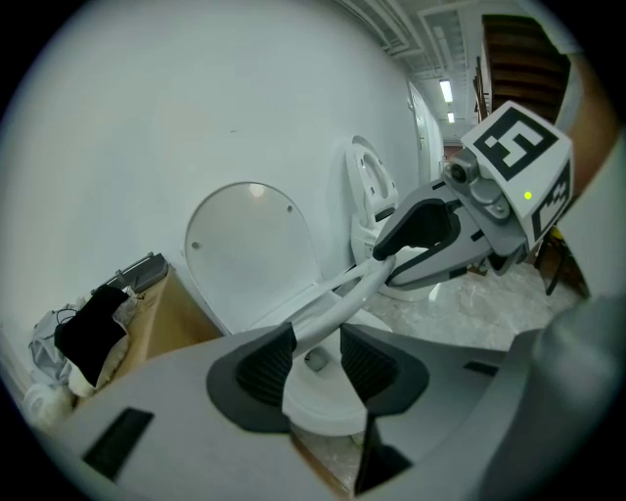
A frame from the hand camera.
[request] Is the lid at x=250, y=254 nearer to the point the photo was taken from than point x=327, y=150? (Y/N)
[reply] Y
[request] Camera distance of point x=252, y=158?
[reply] Estimated at 52.2 cm.
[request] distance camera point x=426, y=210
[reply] Somewhere near 13.4 cm.
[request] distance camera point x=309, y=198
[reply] It's roughly 75.3 cm from the lens.
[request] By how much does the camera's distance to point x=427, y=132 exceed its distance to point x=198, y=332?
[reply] It's 186.7 cm farther away.
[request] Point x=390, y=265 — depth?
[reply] Its depth is about 14.8 cm.
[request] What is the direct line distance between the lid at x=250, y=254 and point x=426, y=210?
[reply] I get 39.0 cm.
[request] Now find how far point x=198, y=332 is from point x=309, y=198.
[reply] About 74.4 cm, straight-line.
